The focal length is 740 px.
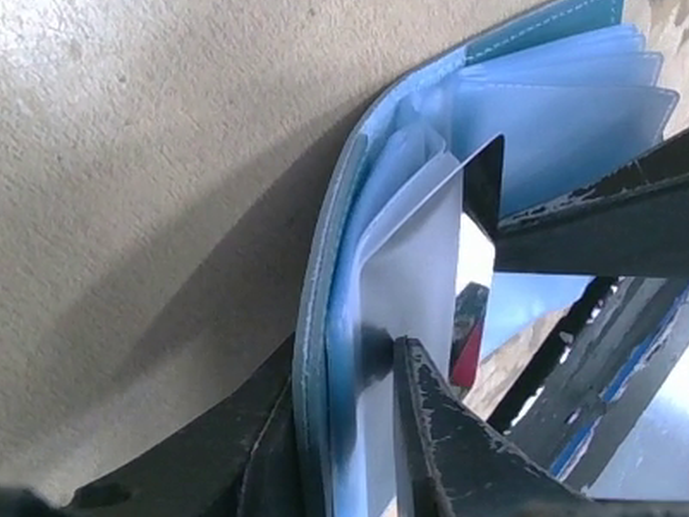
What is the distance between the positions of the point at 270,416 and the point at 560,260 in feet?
0.351

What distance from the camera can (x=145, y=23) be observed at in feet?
0.371

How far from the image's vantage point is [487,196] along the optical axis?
0.162m

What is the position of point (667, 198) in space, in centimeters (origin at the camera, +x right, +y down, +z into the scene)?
(6.8, -1.3, 15.1)

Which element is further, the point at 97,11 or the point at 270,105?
the point at 270,105

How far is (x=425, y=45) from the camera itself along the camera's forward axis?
156 mm

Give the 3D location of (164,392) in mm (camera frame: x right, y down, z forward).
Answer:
(-35, 26, 150)

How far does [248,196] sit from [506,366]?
13.9cm

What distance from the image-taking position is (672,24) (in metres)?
0.227

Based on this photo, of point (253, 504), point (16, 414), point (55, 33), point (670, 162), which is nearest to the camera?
point (253, 504)

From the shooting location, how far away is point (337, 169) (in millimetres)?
139

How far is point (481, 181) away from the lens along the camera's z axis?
158mm

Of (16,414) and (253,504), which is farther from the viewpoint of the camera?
(16,414)

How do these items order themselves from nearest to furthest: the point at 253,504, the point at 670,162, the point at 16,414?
the point at 253,504
the point at 16,414
the point at 670,162

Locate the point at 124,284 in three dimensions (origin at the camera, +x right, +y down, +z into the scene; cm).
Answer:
(-3.8, 0.4, 13.2)

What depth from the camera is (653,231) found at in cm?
16.5

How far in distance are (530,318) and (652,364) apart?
0.147 meters

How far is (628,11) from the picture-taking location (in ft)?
0.676

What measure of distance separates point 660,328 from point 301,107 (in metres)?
0.242

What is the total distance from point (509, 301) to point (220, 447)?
133mm

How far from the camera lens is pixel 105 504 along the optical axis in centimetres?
7.1

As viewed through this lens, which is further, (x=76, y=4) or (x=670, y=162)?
(x=670, y=162)

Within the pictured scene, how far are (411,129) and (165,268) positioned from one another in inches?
2.23
